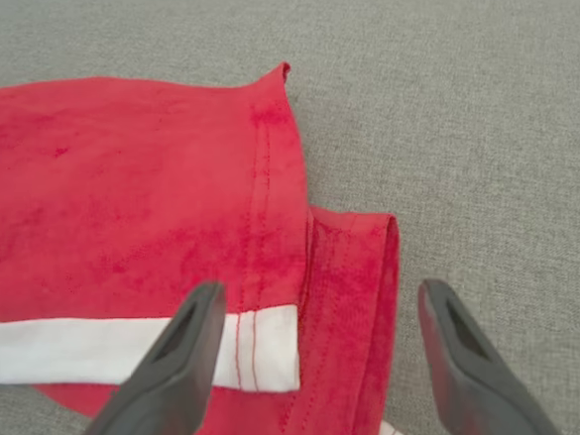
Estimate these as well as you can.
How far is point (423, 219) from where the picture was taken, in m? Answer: 0.183
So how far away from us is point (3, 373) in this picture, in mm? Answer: 148
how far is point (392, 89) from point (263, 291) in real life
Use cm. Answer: 13.8
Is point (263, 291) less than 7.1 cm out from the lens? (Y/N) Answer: N
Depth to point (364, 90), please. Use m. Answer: 0.235
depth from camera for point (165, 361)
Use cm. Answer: 8.4
